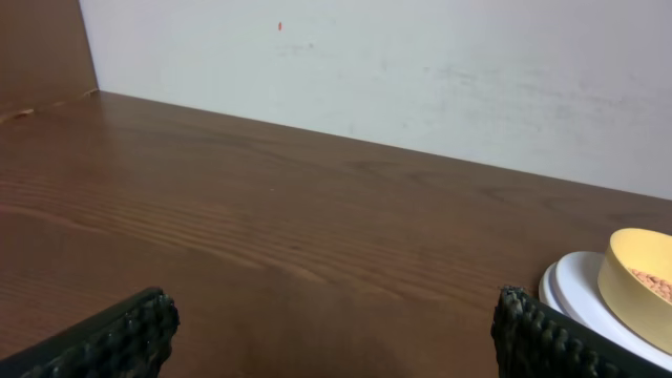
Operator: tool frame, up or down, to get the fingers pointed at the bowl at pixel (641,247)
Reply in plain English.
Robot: Shift down.
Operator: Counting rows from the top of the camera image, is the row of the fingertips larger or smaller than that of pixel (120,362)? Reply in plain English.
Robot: The row number is smaller for the fingertips.
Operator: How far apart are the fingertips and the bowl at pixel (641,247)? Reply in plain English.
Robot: About 36.2 centimeters from the bowl.
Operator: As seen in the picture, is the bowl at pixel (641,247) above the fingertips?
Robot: Yes.
